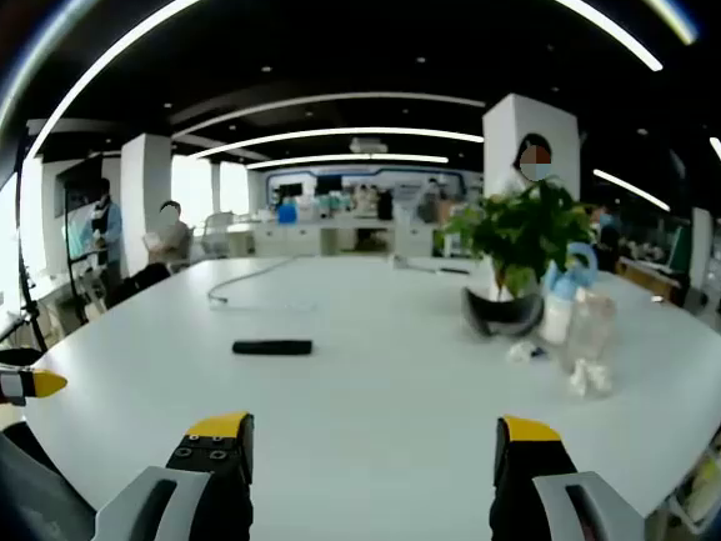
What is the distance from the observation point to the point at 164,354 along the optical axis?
394 millimetres

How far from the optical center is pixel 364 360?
16.00 inches

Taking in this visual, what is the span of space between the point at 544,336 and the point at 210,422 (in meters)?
0.523

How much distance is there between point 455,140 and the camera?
433.2cm

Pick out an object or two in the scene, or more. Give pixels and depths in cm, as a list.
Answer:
- potted plant [510,250]: 46.2 cm
- bottle [557,300]: 38.1 cm

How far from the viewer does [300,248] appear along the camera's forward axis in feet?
8.807

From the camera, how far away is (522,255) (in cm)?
44.1

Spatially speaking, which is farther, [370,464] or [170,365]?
[170,365]

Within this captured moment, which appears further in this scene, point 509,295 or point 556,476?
point 509,295

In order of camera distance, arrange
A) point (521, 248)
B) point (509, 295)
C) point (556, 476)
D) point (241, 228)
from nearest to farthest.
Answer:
point (556, 476)
point (521, 248)
point (509, 295)
point (241, 228)

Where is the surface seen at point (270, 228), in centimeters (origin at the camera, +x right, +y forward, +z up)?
(-95.9, 268.9, 46.2)

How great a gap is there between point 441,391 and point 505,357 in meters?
0.152

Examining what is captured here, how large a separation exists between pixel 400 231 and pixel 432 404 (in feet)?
7.958

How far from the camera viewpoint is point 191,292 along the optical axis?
74.5 centimetres

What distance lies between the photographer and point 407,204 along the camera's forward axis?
126.02 inches

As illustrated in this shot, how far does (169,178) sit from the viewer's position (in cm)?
313.6

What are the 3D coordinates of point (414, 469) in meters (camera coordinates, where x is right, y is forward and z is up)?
(0.052, 0.206, -0.198)

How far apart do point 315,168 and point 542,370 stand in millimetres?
5075
